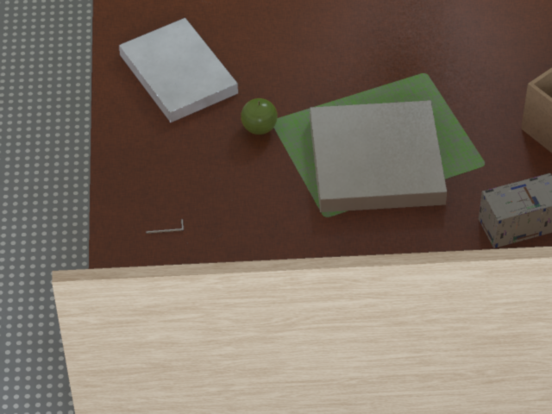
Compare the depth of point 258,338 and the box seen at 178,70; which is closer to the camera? Point 258,338
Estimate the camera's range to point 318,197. Approx. 310 cm
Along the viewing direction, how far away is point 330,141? Approx. 314 cm
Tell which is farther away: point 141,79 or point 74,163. Point 74,163
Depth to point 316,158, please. Approx. 312 cm
